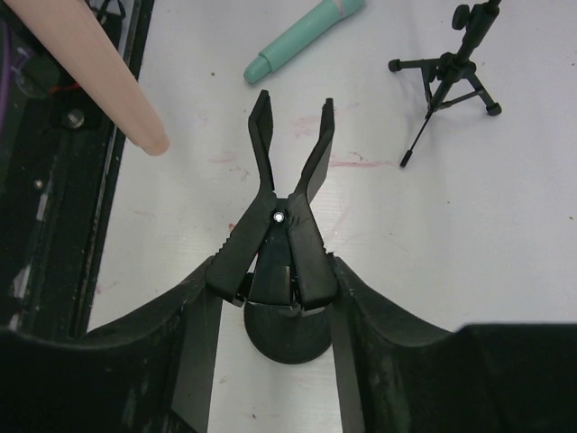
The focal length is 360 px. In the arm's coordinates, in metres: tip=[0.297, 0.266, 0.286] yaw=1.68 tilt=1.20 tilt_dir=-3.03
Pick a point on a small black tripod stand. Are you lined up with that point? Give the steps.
Small black tripod stand: at (449, 68)
Where the gripper would land if it went straight down: (276, 265)
Gap right in the picture ~ 0.185 m
Gap up in the picture ~ 0.257 m
Picture right, in the arm's axes = (cos(yaw), sin(yaw)) = (cos(1.68), sin(1.68)) = (-0.109, 0.994)
Picture up, in the arm's axes = (-sin(yaw), cos(yaw)) = (-0.994, -0.109)
Move = gap right * picture right + gap up * picture up = 0.185 * (-0.109, 0.994) + 0.257 * (-0.994, -0.109) = (-0.276, 0.156) m
New position = tip + move = (0.297, 0.266) + (-0.276, 0.156) = (0.021, 0.422) m
Distance to move = sqrt((-0.276)**2 + 0.156**2) = 0.317 m
Lined up (within 0.02 m)? 0.317 >= 0.02, so no
